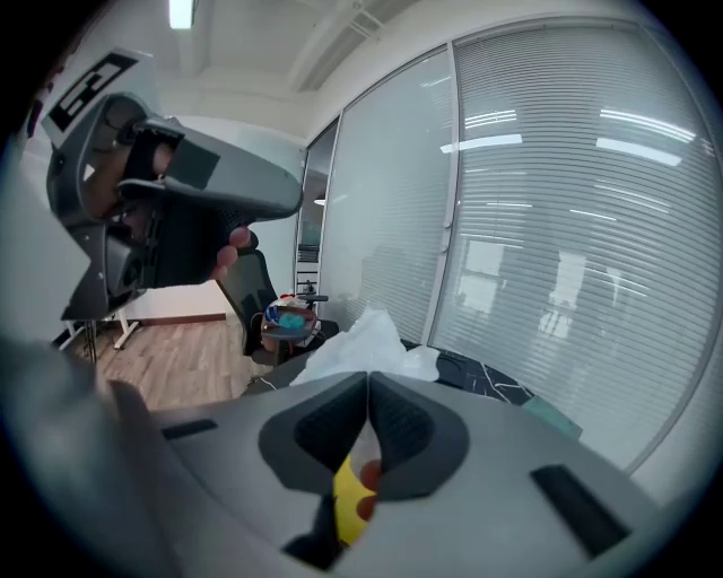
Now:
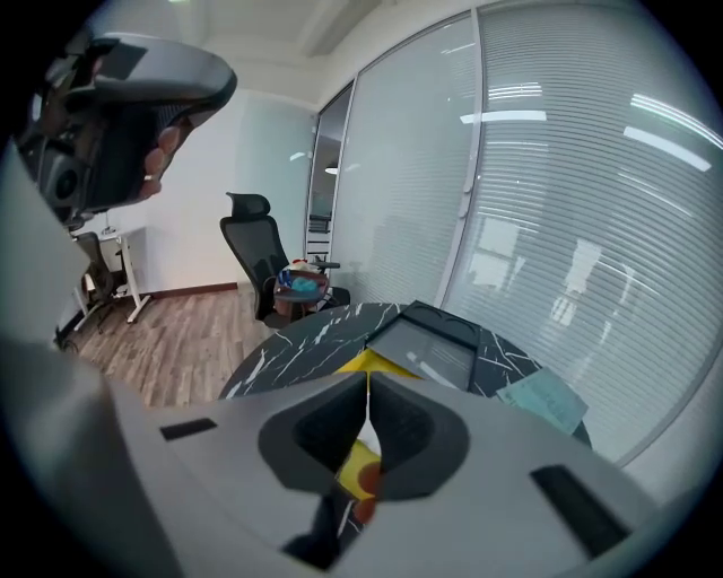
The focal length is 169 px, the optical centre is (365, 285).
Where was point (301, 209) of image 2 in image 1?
[290, 239]
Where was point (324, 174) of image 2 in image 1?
[313, 204]
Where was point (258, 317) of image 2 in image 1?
[245, 353]
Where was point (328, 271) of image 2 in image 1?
[316, 304]
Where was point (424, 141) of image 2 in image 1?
[403, 170]
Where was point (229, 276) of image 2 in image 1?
[217, 307]
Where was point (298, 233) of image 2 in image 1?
[287, 264]
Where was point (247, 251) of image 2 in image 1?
[235, 286]
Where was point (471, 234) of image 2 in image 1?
[457, 256]
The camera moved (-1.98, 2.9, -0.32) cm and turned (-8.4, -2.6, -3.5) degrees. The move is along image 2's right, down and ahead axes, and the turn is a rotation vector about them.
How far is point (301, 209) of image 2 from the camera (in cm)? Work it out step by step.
Match in image 1: (290, 239)
Lens distortion: small
With the camera's turn undone = (290, 239) rotated by (8.4, 2.6, 3.5) degrees = (299, 208)
Parallax in x = 299 − 301 = -2 px, too small to triangulate
Depth ≈ 199.1 cm
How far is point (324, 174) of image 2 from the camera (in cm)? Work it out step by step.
Match in image 1: (313, 204)
Lens distortion: too large to triangulate
Depth ≈ 195.3 cm
